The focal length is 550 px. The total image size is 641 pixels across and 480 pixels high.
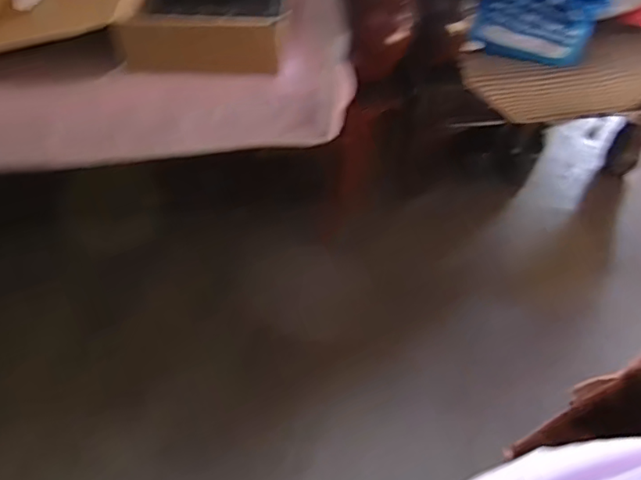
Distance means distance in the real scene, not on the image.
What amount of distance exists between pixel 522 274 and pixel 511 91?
50.4 cm

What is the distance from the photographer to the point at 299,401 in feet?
3.656

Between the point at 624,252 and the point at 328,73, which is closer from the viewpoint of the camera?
the point at 328,73

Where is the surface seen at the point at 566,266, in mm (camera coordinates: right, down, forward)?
(634, 64, 1376)

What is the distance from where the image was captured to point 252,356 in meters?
1.163

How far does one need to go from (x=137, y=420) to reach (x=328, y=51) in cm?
74.0

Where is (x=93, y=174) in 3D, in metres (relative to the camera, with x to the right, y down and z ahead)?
(-0.456, -0.138, 1.147)

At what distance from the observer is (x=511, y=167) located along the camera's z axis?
1.382m

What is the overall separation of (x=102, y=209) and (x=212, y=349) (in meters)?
0.361

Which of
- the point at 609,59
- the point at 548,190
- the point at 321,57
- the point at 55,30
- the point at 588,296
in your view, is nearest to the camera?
the point at 321,57

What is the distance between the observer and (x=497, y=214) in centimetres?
138.6

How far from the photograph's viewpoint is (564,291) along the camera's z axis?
1360 mm

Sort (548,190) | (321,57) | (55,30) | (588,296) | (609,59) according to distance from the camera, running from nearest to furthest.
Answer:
(321,57)
(55,30)
(609,59)
(588,296)
(548,190)

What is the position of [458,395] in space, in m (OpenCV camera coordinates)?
(0.263, 0.288, 1.050)

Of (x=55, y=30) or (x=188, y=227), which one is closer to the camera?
(x=55, y=30)

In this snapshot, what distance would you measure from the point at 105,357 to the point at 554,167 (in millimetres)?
1237

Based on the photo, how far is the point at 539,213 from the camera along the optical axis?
1.430 m

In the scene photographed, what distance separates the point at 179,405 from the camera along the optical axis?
1.085 metres

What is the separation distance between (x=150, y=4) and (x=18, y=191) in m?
0.446

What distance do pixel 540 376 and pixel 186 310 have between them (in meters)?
0.788

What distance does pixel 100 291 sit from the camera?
1142 mm

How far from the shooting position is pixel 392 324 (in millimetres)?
1151

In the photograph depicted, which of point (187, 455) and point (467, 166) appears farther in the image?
point (467, 166)
